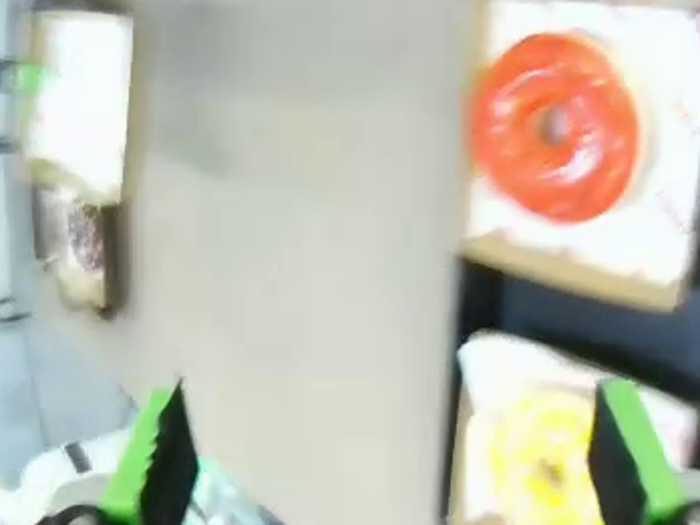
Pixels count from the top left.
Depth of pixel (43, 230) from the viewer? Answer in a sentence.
From the viewpoint of this photo, pixel (43, 230) is 37 inches away.
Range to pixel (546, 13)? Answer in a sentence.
The camera's distance to pixel (546, 13) comes out to 12 inches.
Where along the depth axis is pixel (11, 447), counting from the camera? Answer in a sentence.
The picture puts pixel (11, 447) at a depth of 163 inches.
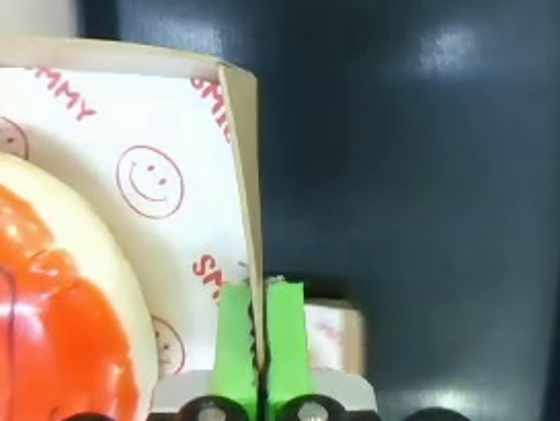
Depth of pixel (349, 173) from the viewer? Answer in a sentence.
From the viewpoint of this photo, pixel (349, 173) is 16 inches away.
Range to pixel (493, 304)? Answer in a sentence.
The camera's distance to pixel (493, 304) comes out to 17 inches.
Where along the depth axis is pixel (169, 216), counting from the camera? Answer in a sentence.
The picture puts pixel (169, 216) at a depth of 6 inches.
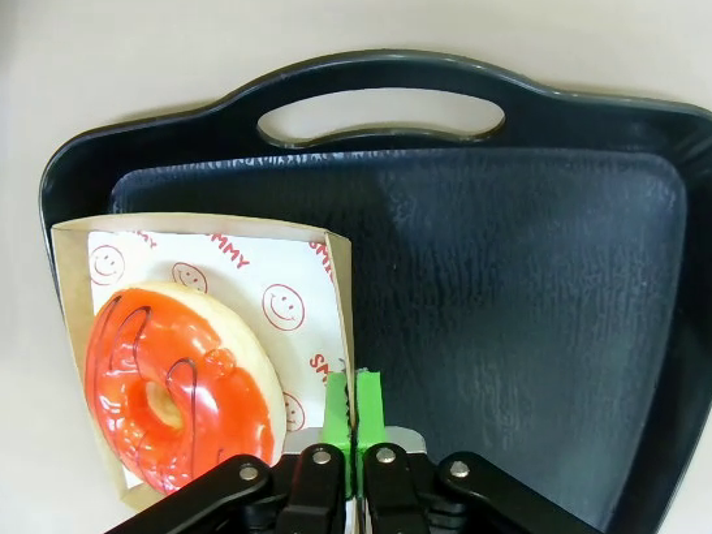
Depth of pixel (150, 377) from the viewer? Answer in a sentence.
From the viewpoint of this photo, pixel (150, 377) is 6 inches away.
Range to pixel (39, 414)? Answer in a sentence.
The camera's distance to pixel (39, 414) comes out to 10 inches.
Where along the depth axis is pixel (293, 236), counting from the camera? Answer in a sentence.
The picture puts pixel (293, 236) at a depth of 6 inches.
